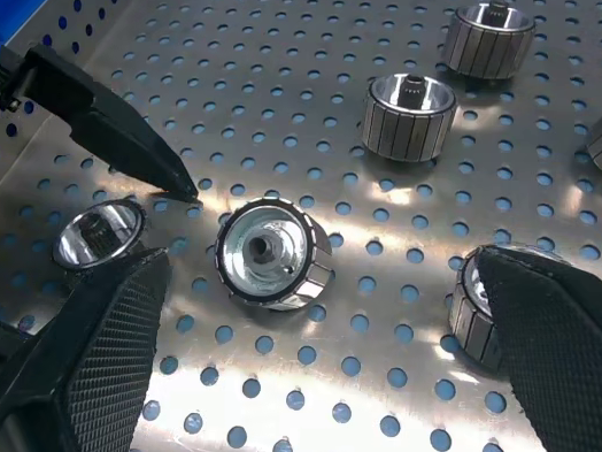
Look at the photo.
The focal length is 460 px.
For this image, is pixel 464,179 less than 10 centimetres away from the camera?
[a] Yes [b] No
[b] No
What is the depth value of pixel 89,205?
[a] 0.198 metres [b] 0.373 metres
[a] 0.198 metres
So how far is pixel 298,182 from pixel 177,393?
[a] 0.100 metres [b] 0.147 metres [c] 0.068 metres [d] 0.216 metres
[a] 0.100 metres
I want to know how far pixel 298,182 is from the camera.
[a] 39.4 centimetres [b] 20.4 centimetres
[b] 20.4 centimetres
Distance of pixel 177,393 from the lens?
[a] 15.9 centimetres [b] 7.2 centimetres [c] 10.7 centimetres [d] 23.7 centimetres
[a] 15.9 centimetres
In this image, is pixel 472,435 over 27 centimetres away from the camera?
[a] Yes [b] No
[b] No
